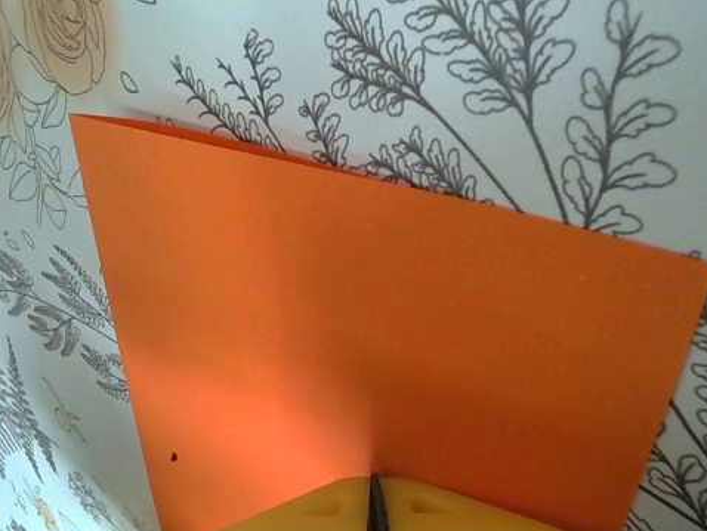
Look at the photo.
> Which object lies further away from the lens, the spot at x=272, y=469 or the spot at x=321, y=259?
spot at x=272, y=469
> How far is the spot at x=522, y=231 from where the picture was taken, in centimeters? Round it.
6
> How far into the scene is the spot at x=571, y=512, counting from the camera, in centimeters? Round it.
7
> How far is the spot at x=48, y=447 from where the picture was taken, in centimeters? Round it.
19
